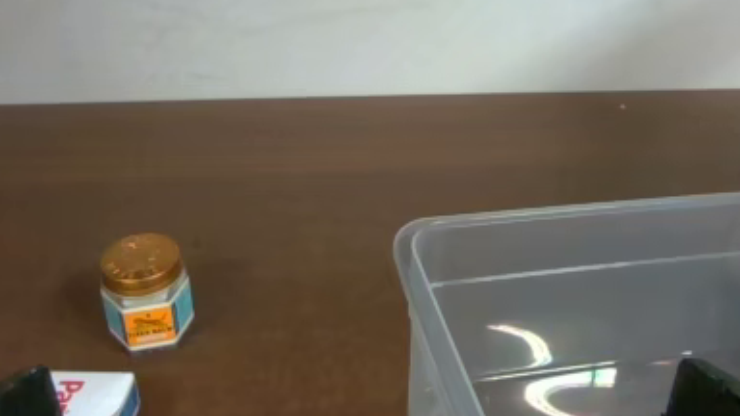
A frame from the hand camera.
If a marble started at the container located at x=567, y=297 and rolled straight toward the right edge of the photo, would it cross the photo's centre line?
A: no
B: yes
A
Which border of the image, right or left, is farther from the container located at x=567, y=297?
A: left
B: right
A
